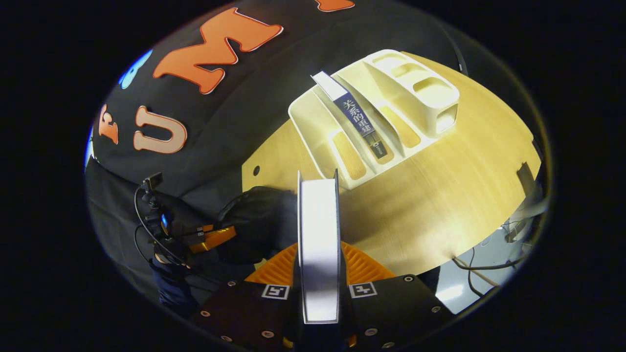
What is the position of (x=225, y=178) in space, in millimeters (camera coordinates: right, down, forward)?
(-573, -18, 897)

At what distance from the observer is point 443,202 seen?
23.8cm

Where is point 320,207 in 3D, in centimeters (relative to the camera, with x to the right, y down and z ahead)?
(0.6, 2.6, 13.3)

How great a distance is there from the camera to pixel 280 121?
66.5 cm

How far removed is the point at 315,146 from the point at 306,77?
37.0 centimetres

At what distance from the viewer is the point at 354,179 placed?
392 mm

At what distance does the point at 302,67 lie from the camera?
1.360 ft

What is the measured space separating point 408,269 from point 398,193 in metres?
0.20

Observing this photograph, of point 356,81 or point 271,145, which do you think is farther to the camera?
point 271,145

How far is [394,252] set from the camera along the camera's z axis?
27.5 cm

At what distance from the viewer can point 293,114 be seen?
364 mm

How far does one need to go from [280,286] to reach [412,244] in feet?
1.01

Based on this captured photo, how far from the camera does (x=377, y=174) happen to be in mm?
351

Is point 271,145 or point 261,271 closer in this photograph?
point 261,271

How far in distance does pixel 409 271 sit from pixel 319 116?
0.50 m

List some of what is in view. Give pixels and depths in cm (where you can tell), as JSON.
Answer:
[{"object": "bag", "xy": [254, 220], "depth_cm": 37.9}, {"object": "bookshelf", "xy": [440, 107]}, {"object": "table", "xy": [440, 195], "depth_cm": 24.7}, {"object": "white-covered book", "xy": [319, 230], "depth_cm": 12.4}]

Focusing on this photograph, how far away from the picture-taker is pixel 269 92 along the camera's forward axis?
486 mm

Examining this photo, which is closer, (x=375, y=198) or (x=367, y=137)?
(x=367, y=137)
